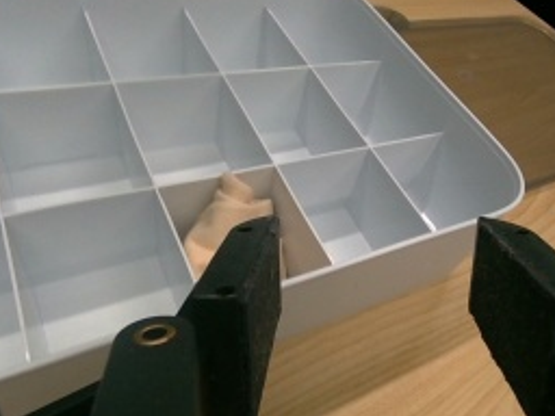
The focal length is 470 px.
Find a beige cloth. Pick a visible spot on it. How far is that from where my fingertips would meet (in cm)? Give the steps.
Where the fingertips would meet: pixel (372, 259), depth ≈ 11.4 cm
Beige cloth: pixel (235, 206), depth ≈ 22.0 cm
Ahead = object depth - fingertip depth = 22.0 - 11.4 = 10.6 cm
Right of the fingertips ≈ -5.5 cm
Down from the fingertips ≈ -1.7 cm
Distance = √(ahead² + right² + down²) = √(10.6² + (-5.5)² + (-1.7)²) = 12.1 cm
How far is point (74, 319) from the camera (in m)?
0.223
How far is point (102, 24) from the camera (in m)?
0.301
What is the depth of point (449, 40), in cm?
51.2
